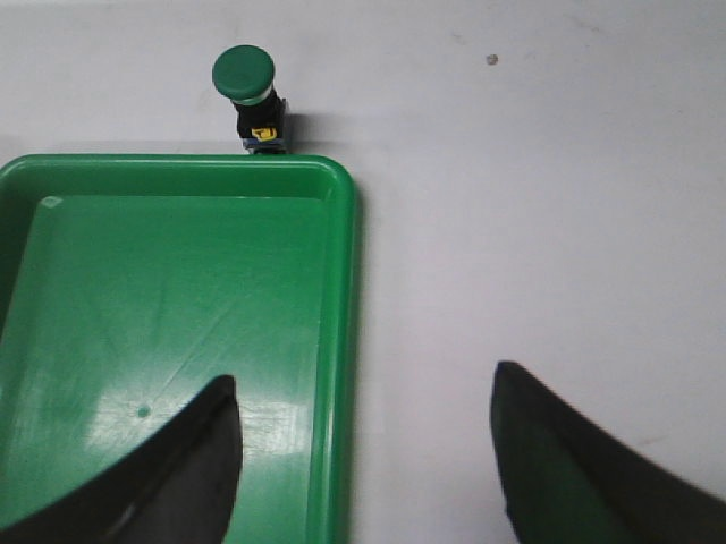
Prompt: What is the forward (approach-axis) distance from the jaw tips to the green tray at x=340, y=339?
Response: Around 19.4 cm.

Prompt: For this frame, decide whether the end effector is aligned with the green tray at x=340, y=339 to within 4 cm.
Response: No.

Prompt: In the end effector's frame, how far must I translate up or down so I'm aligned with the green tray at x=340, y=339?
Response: 8.9 cm down.

